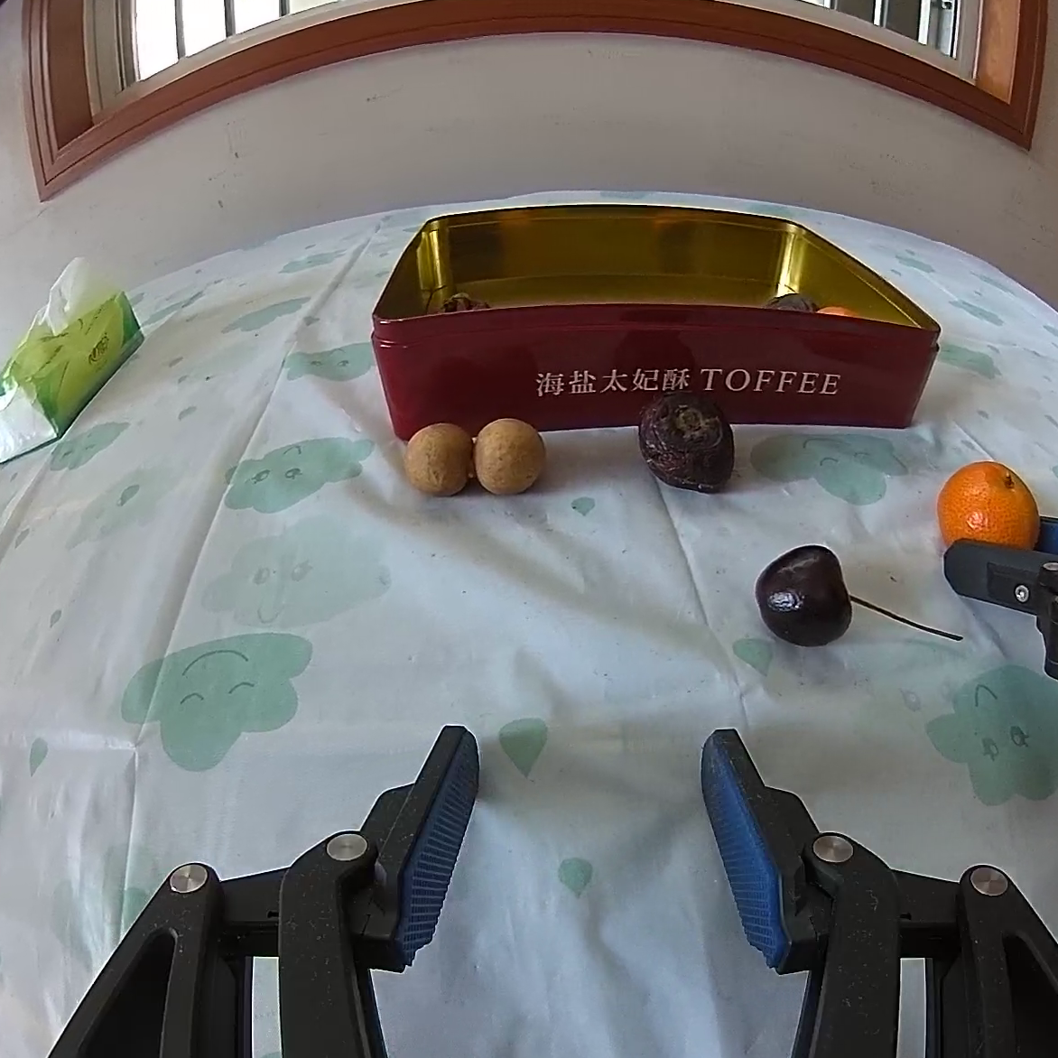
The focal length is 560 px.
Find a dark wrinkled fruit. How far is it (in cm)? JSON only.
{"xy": [686, 440], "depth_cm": 17.4}
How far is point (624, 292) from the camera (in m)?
0.297
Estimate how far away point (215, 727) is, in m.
0.127
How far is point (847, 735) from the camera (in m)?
0.130
